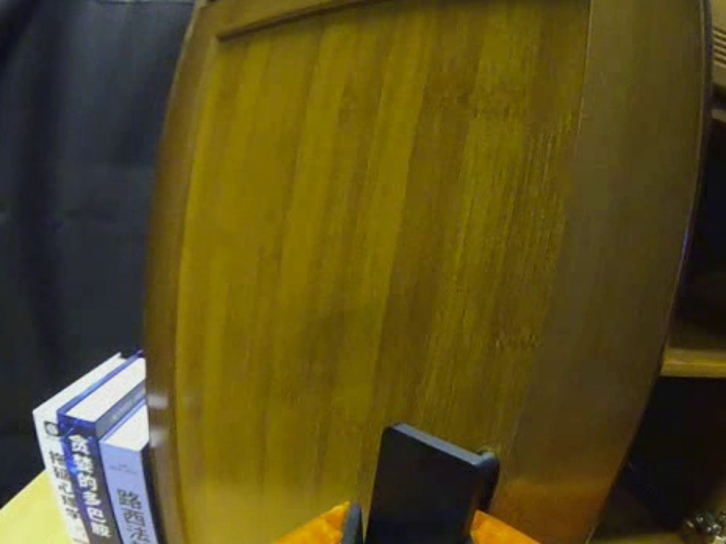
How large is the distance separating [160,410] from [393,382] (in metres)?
0.208

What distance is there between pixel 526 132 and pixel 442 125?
0.028 m

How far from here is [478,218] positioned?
0.139 m

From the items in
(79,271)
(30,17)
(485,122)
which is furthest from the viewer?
(79,271)

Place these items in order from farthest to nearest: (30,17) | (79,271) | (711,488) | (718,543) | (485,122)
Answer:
(79,271), (30,17), (711,488), (718,543), (485,122)

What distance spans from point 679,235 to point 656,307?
0.80 inches

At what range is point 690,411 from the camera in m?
0.480

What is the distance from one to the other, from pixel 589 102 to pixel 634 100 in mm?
12

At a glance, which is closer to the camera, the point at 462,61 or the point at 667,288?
the point at 667,288

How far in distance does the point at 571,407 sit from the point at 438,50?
4.98 inches

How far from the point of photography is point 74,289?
642 mm

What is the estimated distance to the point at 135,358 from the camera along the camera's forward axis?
0.459 m

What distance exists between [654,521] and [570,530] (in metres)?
0.518

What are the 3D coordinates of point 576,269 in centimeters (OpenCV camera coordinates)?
(5.3, -0.1, 11.5)

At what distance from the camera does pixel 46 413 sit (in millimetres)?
313

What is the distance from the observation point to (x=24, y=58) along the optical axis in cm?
49.5

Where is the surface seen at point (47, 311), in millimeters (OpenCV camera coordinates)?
(-457, 63, 618)

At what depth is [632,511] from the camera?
486 mm

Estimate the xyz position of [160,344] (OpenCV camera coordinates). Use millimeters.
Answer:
(-124, 50, 286)

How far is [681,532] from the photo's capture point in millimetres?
418

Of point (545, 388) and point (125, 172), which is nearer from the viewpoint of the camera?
point (545, 388)

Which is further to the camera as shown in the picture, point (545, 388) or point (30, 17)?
point (30, 17)

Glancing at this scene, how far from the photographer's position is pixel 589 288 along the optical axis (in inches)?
4.45
